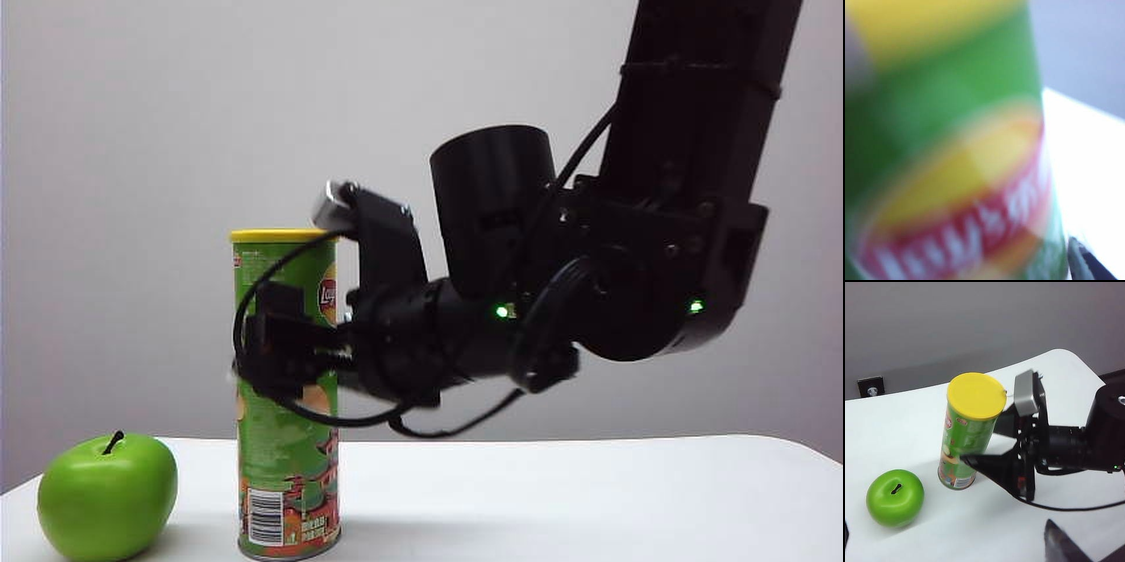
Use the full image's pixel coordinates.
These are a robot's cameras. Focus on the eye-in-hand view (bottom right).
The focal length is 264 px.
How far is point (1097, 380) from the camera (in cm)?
70.0
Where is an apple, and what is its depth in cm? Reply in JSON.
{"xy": [895, 496], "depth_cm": 36.7}
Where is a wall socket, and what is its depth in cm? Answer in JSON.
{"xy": [871, 387], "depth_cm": 100.3}
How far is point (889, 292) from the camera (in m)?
0.755
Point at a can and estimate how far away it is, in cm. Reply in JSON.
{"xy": [966, 428], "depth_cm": 30.4}
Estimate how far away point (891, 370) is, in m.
0.986
